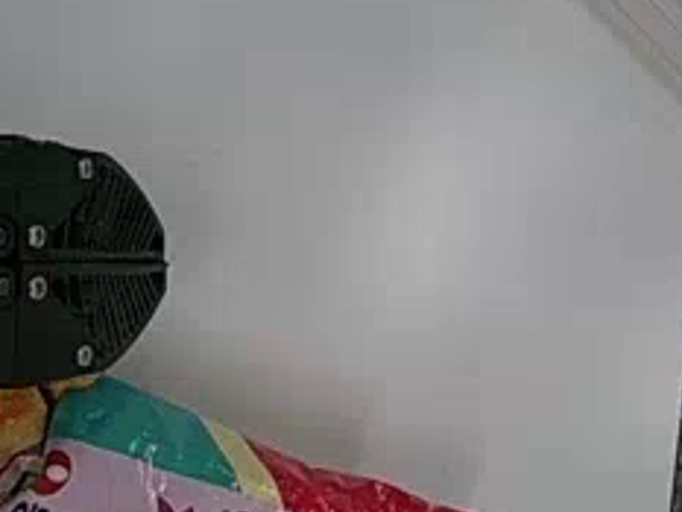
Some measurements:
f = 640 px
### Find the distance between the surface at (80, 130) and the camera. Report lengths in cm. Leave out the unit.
24.4

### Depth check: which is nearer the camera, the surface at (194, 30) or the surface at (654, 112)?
surface at (194, 30)

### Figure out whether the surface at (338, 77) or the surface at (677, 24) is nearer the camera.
surface at (338, 77)

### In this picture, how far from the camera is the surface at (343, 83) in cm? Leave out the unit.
31.6

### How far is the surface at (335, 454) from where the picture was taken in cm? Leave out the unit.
28.6

